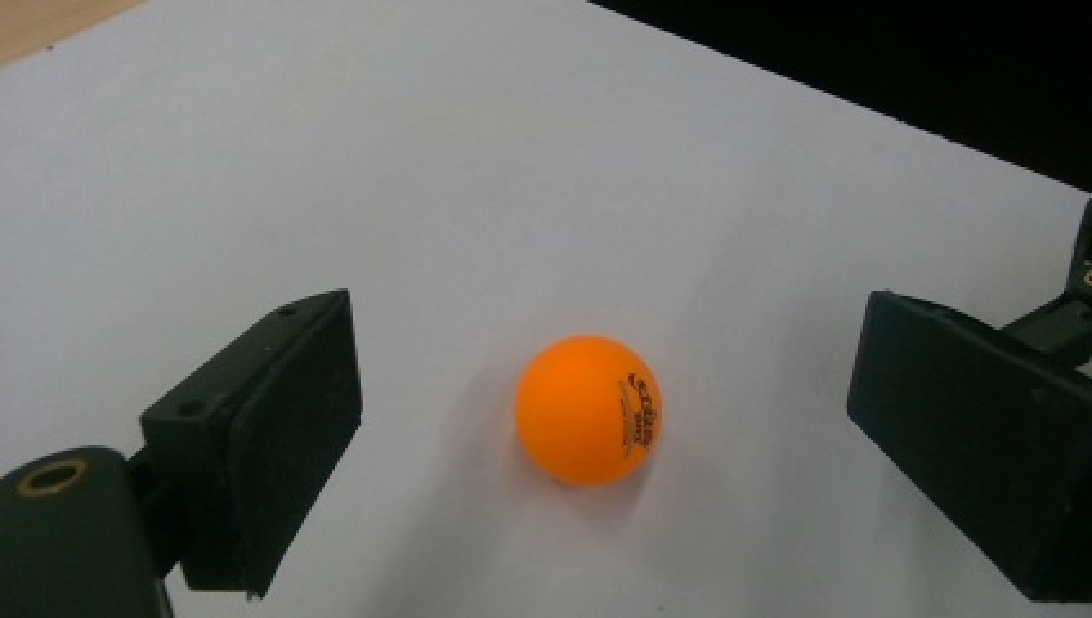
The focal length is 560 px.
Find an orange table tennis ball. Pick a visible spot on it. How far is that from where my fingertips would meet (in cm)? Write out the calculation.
Where the fingertips would meet: at (596, 341), depth ≈ 11.2 cm
Orange table tennis ball: at (588, 410), depth ≈ 13.6 cm
Ahead = object depth − fingertip depth = 13.6 − 11.2 = 2.4 cm
Right of the fingertips ≈ 0.0 cm
Down from the fingertips ≈ 1.8 cm
Distance = √(ahead² + right² + down²) = √(2.4² + 0.0² + 1.8²) = 3.0 cm
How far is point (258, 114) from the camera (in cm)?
23.0
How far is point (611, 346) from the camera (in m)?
0.148
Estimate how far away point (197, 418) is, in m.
0.062
